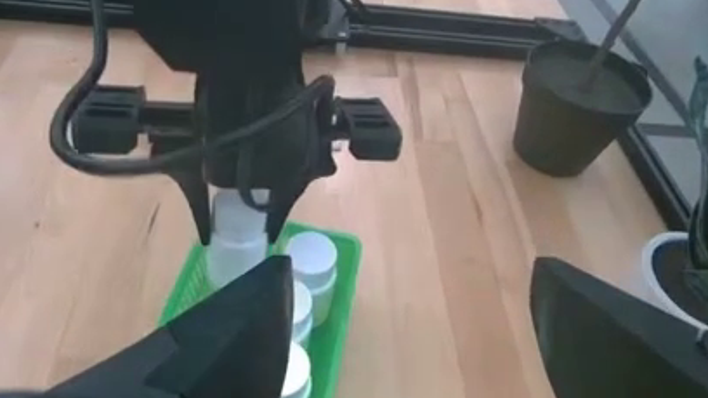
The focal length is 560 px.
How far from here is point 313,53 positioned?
68.1 centimetres

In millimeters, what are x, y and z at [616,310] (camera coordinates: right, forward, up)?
(37, 79, -16)

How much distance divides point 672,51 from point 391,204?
2.90m

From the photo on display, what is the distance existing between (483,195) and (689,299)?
0.20 m

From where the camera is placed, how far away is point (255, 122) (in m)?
0.25

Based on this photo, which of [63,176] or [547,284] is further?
[63,176]

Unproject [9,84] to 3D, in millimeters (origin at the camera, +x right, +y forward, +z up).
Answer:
(-349, 565, 116)

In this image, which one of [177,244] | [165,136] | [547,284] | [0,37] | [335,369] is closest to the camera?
[547,284]

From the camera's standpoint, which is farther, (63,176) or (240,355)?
(63,176)

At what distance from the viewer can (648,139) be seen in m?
0.62

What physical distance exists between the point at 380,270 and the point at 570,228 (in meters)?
0.20

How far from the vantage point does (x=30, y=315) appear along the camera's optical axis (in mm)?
397

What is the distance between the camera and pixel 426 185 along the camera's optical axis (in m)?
0.55

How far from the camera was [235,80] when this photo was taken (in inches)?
9.16

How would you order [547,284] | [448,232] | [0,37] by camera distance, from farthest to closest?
[0,37]
[448,232]
[547,284]

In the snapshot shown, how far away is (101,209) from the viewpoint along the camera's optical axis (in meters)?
0.47

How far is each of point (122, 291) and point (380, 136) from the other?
235mm

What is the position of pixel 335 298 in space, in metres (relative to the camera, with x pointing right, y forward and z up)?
(-0.012, 0.384, -0.067)

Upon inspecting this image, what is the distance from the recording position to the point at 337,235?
1.333 feet

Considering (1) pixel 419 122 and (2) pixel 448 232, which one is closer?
(2) pixel 448 232

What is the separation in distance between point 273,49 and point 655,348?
0.608 ft

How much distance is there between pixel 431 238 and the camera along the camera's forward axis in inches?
19.87

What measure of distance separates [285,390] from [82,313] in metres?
0.18
